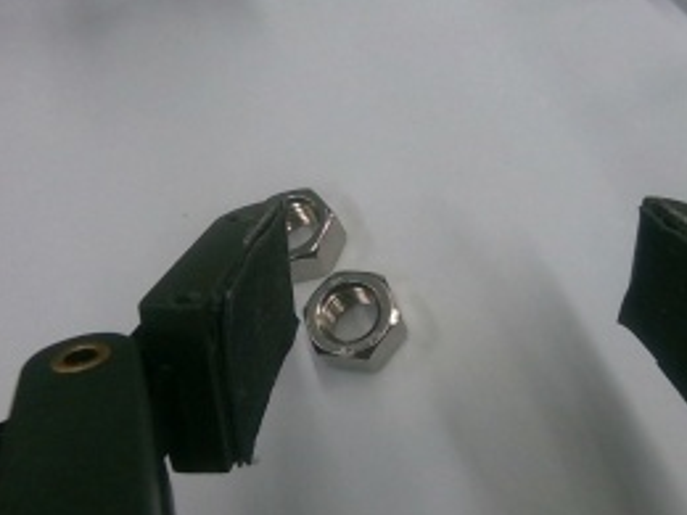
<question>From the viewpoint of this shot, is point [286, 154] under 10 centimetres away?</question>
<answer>no</answer>
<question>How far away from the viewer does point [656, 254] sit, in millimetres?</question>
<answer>89 millimetres</answer>
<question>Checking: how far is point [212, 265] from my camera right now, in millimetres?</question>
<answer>82 millimetres</answer>
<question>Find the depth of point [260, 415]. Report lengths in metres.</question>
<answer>0.09 metres</answer>
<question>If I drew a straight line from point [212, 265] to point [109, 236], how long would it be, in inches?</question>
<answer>4 inches</answer>
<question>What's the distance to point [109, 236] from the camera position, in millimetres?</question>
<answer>176 millimetres</answer>
